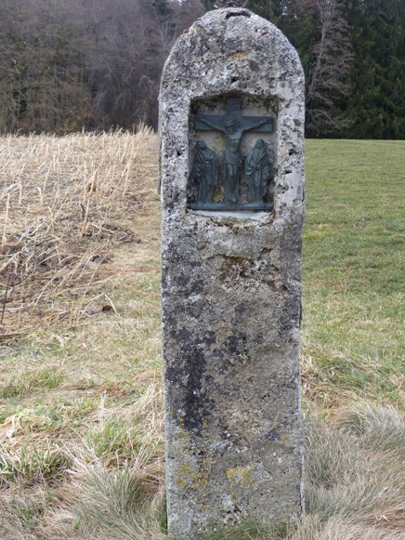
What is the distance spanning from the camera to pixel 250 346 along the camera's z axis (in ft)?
8.54

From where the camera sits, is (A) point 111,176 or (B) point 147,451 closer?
(B) point 147,451

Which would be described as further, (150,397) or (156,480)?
(150,397)

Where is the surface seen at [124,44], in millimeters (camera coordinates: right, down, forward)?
(-4481, -12885, 35086)

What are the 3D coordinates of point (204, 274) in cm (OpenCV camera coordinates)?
(1, 2, 255)

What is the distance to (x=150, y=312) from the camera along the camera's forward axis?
5982mm

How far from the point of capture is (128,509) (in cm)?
284

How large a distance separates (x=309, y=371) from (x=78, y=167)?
9.48m

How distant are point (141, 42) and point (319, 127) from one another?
12485 millimetres

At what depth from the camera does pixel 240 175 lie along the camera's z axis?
103 inches

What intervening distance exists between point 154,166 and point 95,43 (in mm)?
20135

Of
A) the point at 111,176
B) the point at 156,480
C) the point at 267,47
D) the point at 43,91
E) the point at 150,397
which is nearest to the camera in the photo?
the point at 267,47

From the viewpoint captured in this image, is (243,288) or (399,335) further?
(399,335)

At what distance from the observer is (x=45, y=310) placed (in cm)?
593

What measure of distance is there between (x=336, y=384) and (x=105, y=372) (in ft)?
5.54

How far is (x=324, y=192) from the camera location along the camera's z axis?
39.6 feet

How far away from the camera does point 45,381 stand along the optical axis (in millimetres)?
4355

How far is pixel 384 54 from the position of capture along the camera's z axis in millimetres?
31619

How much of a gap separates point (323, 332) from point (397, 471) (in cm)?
232

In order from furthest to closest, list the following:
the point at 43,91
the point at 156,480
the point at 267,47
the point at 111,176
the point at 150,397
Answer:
the point at 43,91 → the point at 111,176 → the point at 150,397 → the point at 156,480 → the point at 267,47

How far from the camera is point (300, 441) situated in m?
2.67

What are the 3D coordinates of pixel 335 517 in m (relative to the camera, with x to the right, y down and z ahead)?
(0.59, 1.09, 2.67)

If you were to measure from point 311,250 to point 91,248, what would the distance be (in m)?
2.98
